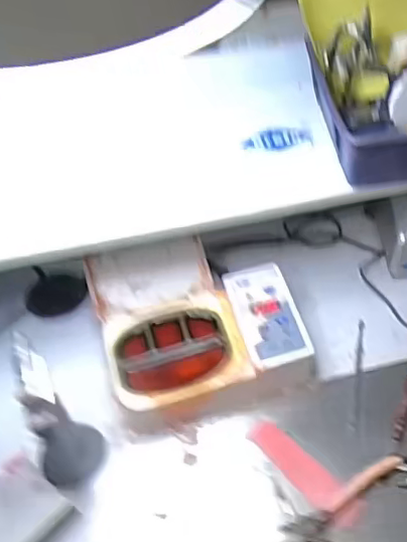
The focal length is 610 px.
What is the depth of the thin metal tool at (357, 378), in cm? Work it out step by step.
Edges: (360, 319), (354, 436)
True size across the line of sight ~ 12.5 cm
Size in pixels = sqrt((360 - 354)**2 + (436 - 319)**2) = 117 px
Depth = focal length * true size / size in pixels = 610 * 12.5 / 117 = 65.2 cm
